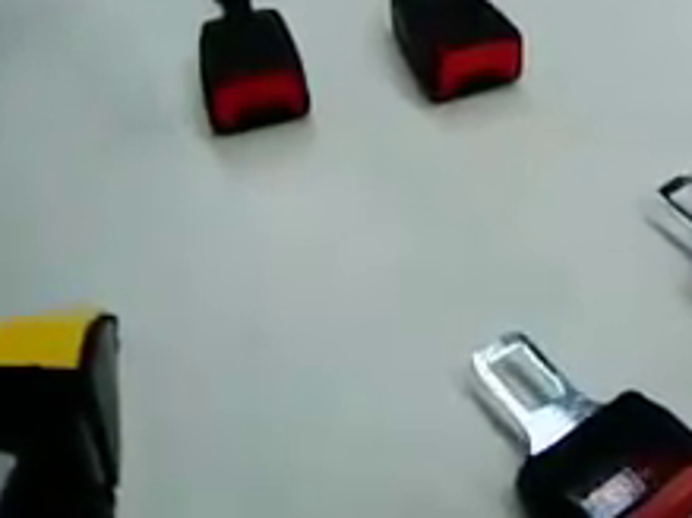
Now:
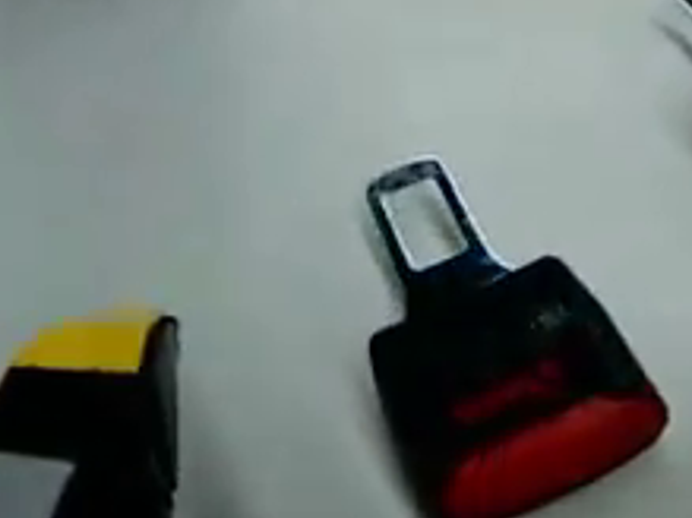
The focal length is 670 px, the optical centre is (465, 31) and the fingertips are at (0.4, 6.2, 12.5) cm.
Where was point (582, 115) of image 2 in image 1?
[605, 290]
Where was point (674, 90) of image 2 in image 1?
[667, 268]
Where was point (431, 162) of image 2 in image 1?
[517, 332]
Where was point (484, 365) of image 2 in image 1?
[595, 466]
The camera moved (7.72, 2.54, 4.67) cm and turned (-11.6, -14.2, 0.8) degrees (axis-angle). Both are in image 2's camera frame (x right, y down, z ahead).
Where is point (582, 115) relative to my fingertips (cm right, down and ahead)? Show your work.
Same point in image 1: (605, 290)
Lens distortion: large, but it mostly cancels out here
Without the rotation = (605, 290) rotated by (11.6, 14.2, -0.8) degrees = (781, 155)
Parallax in x = 781 - 582 = 199 px
Pixels from centre = 781 - 465 = 316 px
Depth = (focal length * move right - pixels from centre * move ahead) / parallax = (670 * 7.72 - 316 * 4.67) / 199 = (5172.4 - 1475.72) / 199 = 3696.68 / 199 = 18.6 cm
Right of the camera = (x - centre x) * depth / focal length = (582 - 465) * 18.6 / 670 = 3.2 cm
Down from the camera = (y - centre y) * depth / focal length = (115 - 31) * 18.6 / 670 = 2.3 cm
Offset = (right, down, depth) - fingertips = (3.2, 2.3, 18.6) - (0.4, 6.2, 12.5) = (2.8, -3.9, 6.1) cm
Is that point where the fingertips would close? no
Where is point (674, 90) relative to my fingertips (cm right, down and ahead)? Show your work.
Same point in image 1: (667, 268)
Lens distortion: large, but it mostly cancels out here
Without the rotation = (667, 268) rotated by (11.6, 14.2, -0.8) degrees = (854, 137)
Parallax in x = 854 - 674 = 180 px
Pixels from centre = 854 - 465 = 389 px
Depth = (focal length * move right - pixels from centre * move ahead) / parallax = (670 * 7.72 - 389 * 4.67) / 180 = (5172.4 - 1816.63) / 180 = 3355.77 / 180 = 18.6 cm
Right of the camera: about 6.0 cm
Down from the camera: about 1.7 cm
Offset = (right, down, depth) - fingertips = (6.0, 1.7, 18.6) - (0.4, 6.2, 12.5) = (5.6, -4.5, 6.1) cm
Is that point where the fingertips would close? no
